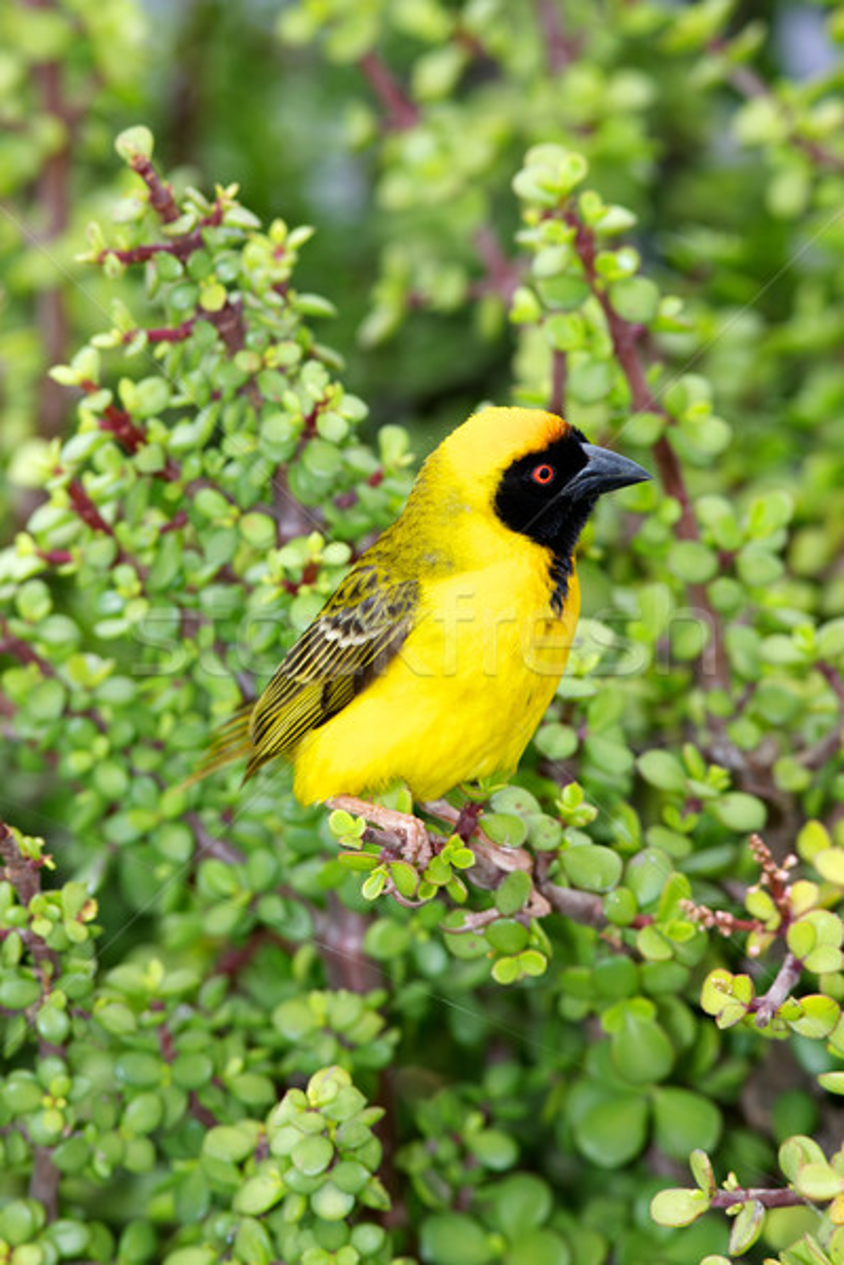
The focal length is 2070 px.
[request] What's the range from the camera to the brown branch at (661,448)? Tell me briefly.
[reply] In camera coordinates, the brown branch at (661,448) has a depth of 20.4in.
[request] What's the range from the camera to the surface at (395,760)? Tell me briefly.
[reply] In camera coordinates, the surface at (395,760) has a depth of 19.5in.
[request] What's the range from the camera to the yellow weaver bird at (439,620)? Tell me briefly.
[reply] In camera coordinates, the yellow weaver bird at (439,620) has a depth of 19.4in.
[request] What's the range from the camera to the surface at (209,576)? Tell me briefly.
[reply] In camera coordinates, the surface at (209,576) has a depth of 19.1in.
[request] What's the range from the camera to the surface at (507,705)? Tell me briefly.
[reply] In camera coordinates, the surface at (507,705) has a depth of 18.8in.
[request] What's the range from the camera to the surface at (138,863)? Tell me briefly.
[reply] In camera coordinates, the surface at (138,863) has a depth of 20.2in.
